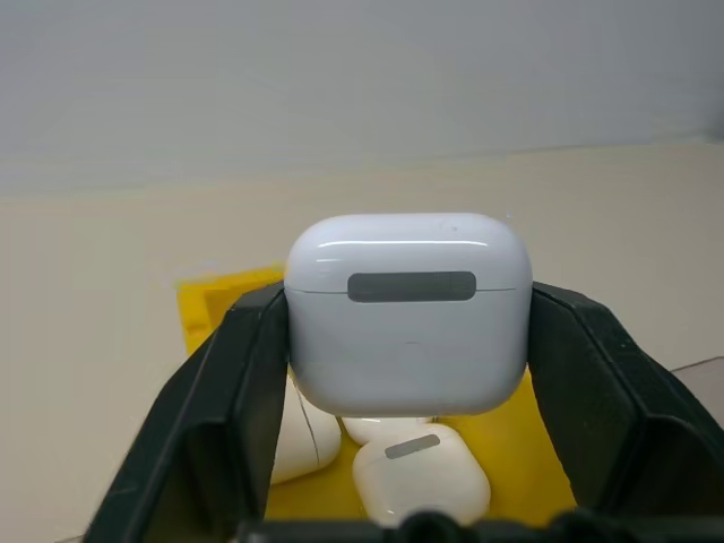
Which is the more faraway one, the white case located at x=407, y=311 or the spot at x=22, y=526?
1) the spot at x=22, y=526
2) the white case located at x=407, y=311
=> 1
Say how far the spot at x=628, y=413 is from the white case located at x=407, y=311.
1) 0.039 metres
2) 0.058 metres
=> 1
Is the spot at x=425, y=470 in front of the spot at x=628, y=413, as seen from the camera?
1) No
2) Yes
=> 1
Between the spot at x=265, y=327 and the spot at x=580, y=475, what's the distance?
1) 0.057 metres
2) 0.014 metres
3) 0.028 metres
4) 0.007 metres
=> 1
